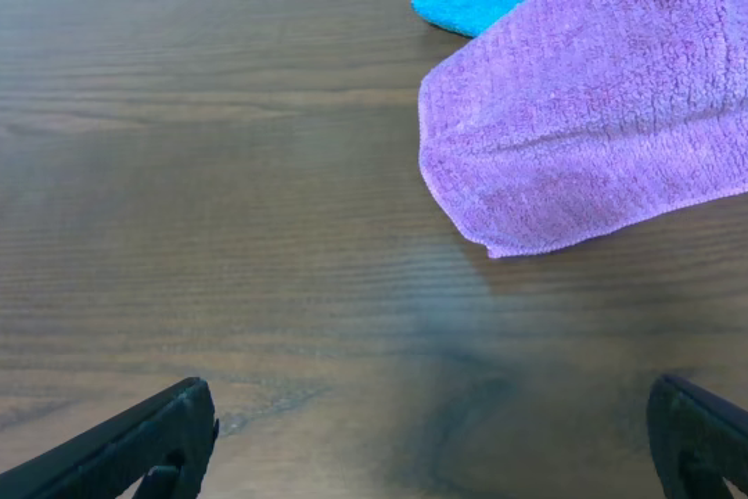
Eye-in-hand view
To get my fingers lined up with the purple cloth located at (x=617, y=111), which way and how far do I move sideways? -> 95 mm right
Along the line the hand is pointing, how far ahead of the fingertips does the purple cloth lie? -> 159 mm
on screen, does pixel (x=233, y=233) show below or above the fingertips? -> above
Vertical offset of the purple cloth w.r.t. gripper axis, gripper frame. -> 40 mm up
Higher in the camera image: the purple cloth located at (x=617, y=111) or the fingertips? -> the purple cloth located at (x=617, y=111)
